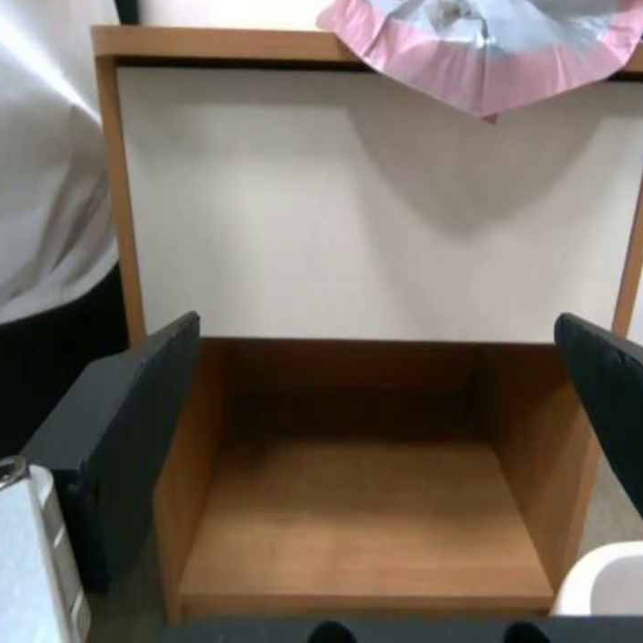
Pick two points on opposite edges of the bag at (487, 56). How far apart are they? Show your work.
True size ≈ 15.7 cm
Edges: (357, 56), (630, 56)
Apparent size = 630 - 357 = 273 px
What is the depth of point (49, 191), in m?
0.306
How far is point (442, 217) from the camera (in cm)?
31.5
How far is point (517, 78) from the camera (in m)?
0.232
